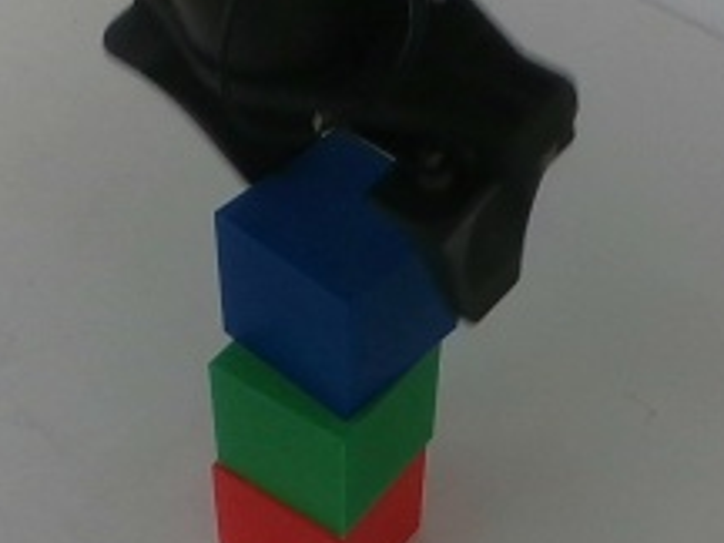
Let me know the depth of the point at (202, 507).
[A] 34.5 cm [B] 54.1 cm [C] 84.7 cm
B
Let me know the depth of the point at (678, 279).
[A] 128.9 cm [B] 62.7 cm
B
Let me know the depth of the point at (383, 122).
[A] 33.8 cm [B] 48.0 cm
A
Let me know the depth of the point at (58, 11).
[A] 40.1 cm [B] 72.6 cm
B
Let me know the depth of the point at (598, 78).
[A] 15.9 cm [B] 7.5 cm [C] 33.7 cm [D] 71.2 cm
D
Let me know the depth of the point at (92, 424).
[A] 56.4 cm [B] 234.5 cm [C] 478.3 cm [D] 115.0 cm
A
